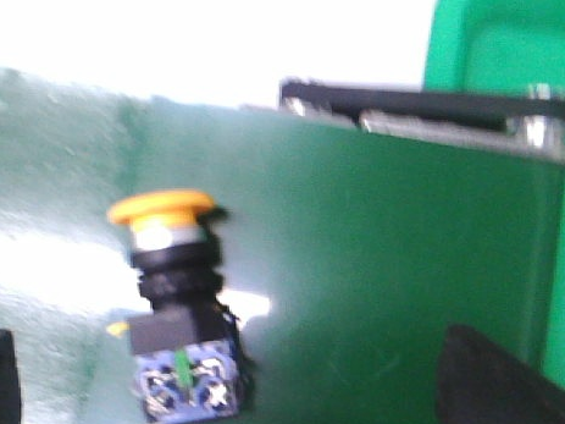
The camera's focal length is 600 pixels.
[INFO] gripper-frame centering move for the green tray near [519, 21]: right 13.5 cm; up 5.3 cm
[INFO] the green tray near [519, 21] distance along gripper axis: 20.8 cm
